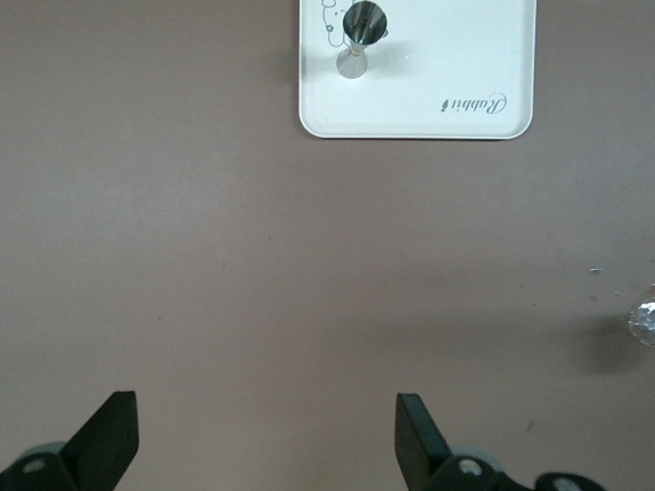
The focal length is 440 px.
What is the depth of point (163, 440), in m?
0.62
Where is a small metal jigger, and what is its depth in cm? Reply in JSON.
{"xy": [363, 26], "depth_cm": 46.6}
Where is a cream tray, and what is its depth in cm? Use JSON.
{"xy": [473, 43], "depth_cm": 58.0}
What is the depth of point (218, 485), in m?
0.62
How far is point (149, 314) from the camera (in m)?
0.61
